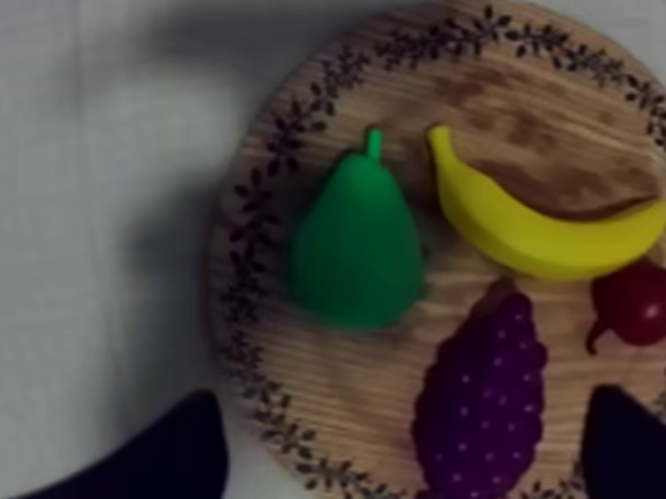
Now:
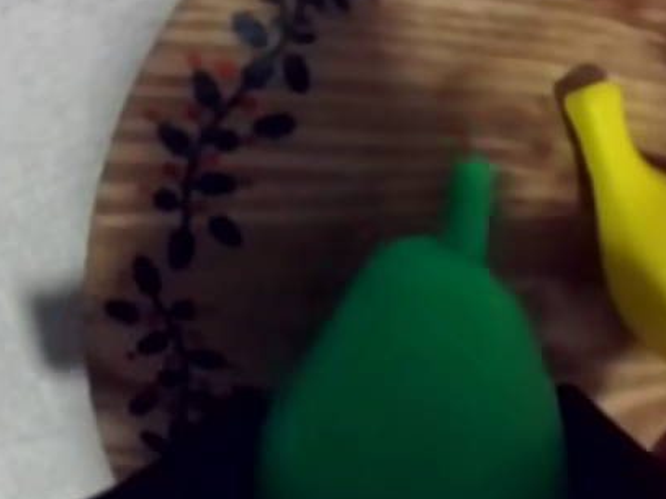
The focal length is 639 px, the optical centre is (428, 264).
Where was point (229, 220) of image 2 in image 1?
[294, 159]
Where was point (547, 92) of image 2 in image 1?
[420, 131]
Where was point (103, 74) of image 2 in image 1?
[254, 95]
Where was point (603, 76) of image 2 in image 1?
[442, 125]
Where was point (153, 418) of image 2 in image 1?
[238, 244]
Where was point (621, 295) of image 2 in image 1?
[445, 206]
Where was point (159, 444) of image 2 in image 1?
[237, 259]
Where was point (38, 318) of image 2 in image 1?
[192, 193]
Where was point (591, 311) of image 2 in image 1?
[436, 227]
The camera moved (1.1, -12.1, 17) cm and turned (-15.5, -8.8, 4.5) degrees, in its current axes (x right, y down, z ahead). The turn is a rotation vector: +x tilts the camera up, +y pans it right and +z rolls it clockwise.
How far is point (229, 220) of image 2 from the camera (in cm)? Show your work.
In image 1: (294, 159)
Lens distortion: too large to triangulate
Depth by eye ≈ 11.9 cm
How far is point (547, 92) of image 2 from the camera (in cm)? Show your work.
In image 1: (420, 131)
Lens distortion: too large to triangulate
Depth by eye ≈ 12.3 cm
